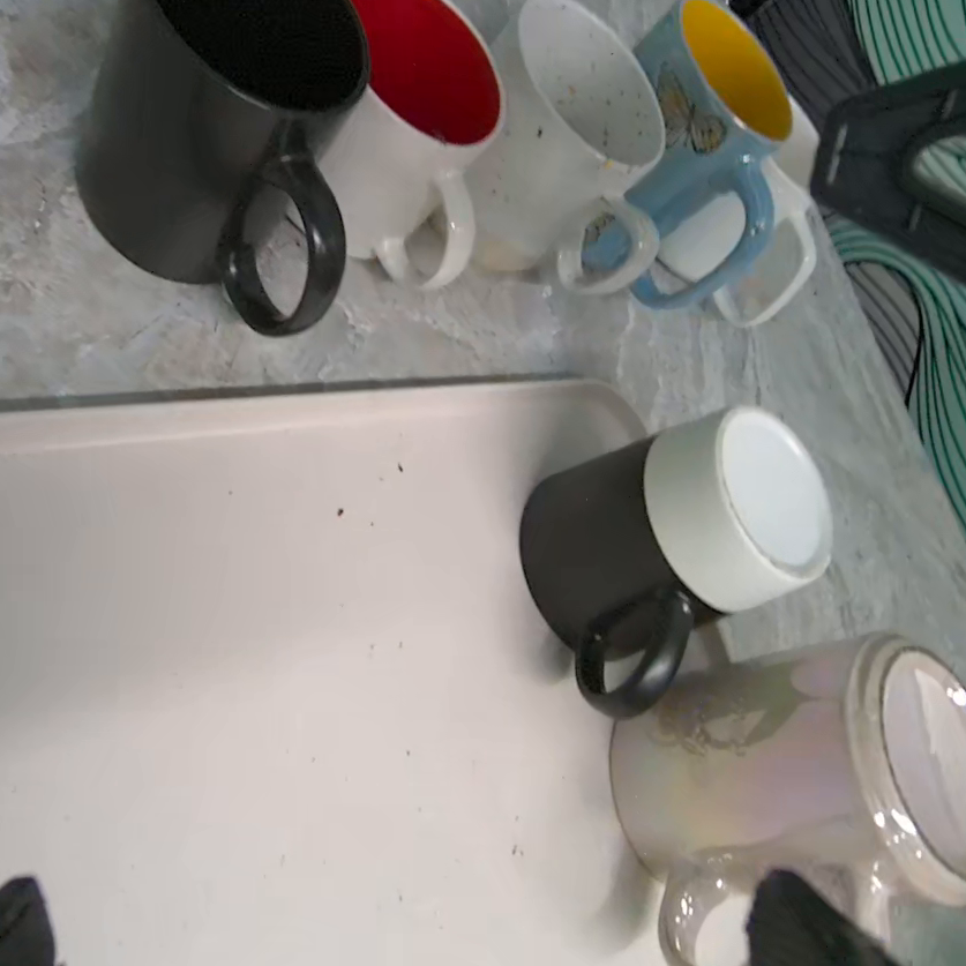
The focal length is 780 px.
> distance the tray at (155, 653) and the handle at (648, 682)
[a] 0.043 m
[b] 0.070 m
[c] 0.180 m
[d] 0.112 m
c
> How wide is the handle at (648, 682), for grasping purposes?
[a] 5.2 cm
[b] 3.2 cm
a
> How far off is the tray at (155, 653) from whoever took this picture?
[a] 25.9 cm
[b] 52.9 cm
a
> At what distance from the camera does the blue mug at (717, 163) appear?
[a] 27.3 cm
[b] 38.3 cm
b
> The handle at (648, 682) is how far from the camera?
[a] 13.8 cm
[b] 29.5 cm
b
